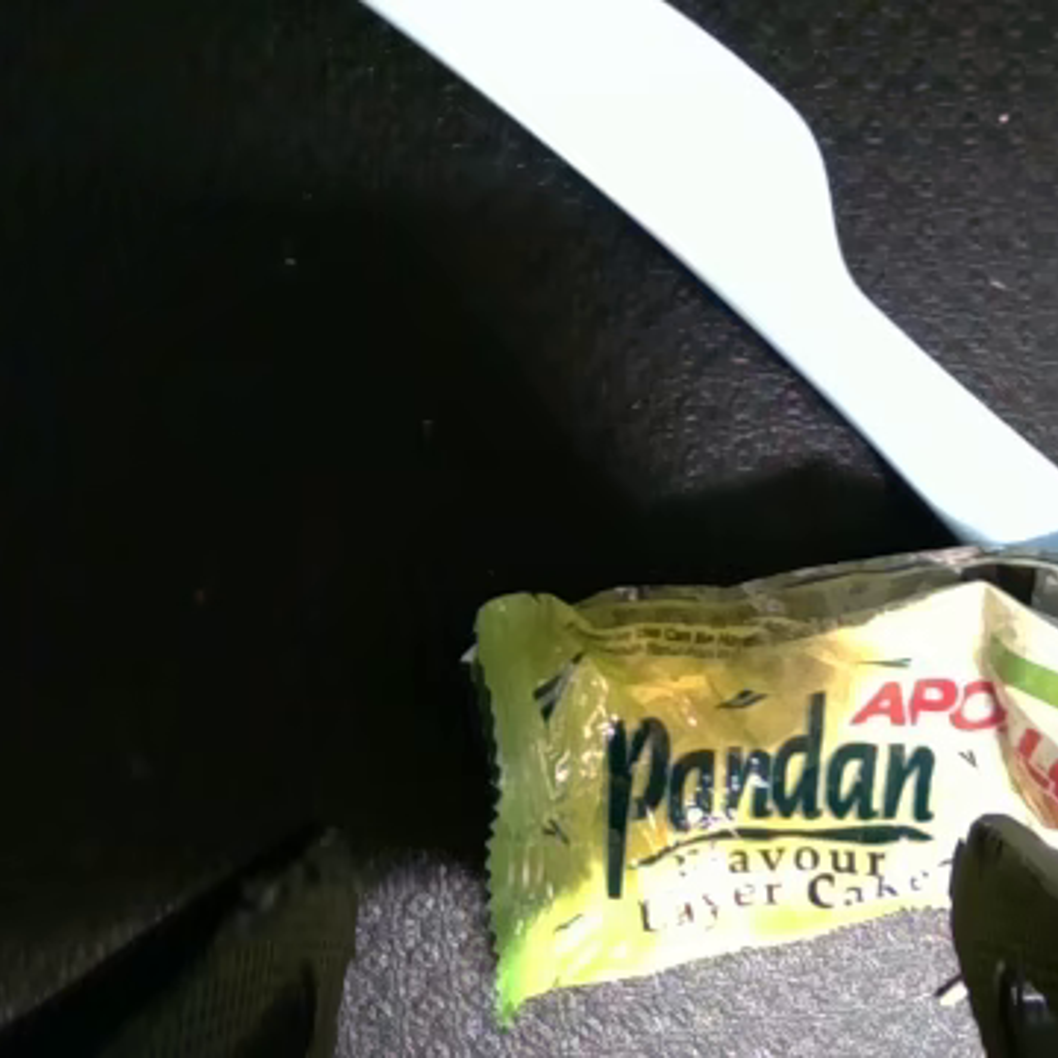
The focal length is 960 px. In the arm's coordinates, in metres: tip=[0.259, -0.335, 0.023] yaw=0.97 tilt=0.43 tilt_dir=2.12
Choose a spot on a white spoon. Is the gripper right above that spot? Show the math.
White spoon: at (606, 72)
Spot straight below the gripper: (619, 804)
Gap right in the image ≈ -0.002 m
Gap up in the image ≈ 0.086 m
Image right, in the arm's axes = (cos(yaw), sin(yaw)) = (cos(0.97), sin(0.97)) = (0.565, 0.825)
Image up, in the arm's axes = (-sin(yaw), cos(yaw)) = (-0.825, 0.565)
Move = gap right · image right + gap up · image up = -0.002 · (0.565, 0.825) + 0.086 · (-0.825, 0.565) = (-0.072, 0.047) m
Target = tip + move = (0.259, -0.335) + (-0.072, 0.047) = (0.187, -0.288) m
Distance to move = √((-0.072)² + 0.047²) = 0.086 m
Lined up (within 0.02 m)? 0.086 ≥ 0.02, so no
